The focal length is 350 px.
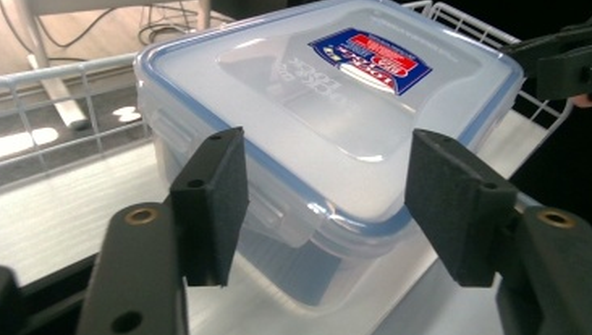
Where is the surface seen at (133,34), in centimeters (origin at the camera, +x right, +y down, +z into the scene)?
(-81.7, -66.8, 177.2)

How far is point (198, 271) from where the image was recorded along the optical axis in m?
0.086

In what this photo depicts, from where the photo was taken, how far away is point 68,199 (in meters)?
0.384

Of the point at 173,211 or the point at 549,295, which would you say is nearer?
the point at 549,295

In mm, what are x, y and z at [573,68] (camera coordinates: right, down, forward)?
(149, -53, 183)

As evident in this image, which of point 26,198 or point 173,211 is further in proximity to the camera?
point 26,198

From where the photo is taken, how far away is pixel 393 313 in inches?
14.56

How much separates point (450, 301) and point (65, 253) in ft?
1.334

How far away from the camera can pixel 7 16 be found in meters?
1.517

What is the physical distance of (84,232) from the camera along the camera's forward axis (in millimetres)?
362

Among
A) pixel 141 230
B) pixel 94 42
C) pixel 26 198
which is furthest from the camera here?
pixel 94 42

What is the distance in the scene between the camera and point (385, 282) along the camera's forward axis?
377 mm

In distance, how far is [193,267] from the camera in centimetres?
8.5

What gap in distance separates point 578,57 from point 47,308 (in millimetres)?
245

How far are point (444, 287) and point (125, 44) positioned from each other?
5.870 feet

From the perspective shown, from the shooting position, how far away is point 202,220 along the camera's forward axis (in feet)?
0.265

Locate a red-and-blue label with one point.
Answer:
[371,60]

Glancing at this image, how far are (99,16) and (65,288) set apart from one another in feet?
6.973
